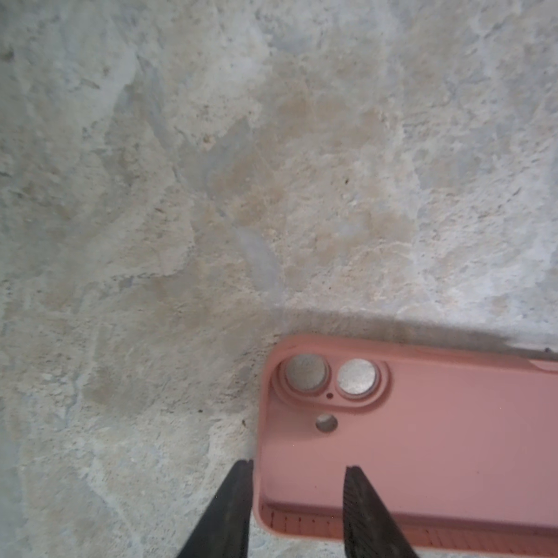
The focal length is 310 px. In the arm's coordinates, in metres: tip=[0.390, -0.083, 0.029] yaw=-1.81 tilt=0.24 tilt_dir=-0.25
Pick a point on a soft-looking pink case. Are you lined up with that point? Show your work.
Soft-looking pink case: pixel (493, 435)
Spot straight below the gripper: (292, 434)
Offset right in the image ≈ 0.073 m
Offset up in the image ≈ -0.001 m
Image right, in the arm's axes = (cos(yaw), sin(yaw)) = (cos(-1.81), sin(-1.81)) = (-0.237, -0.972)
Image up, in the arm's axes = (-sin(yaw), cos(yaw)) = (0.972, -0.237)
Move = offset right · image right + offset up · image up = 0.073 · (-0.237, -0.972) + (-0.001) · (0.972, -0.237) = (-0.018, -0.071) m
Goal = tip + move = (0.390, -0.083) + (-0.018, -0.071) = (0.372, -0.154) m
Distance to move = √((-0.018)² + (-0.071)²) = 0.073 m
Lined up (within 0.02 m)? 0.073 ≥ 0.02, so no
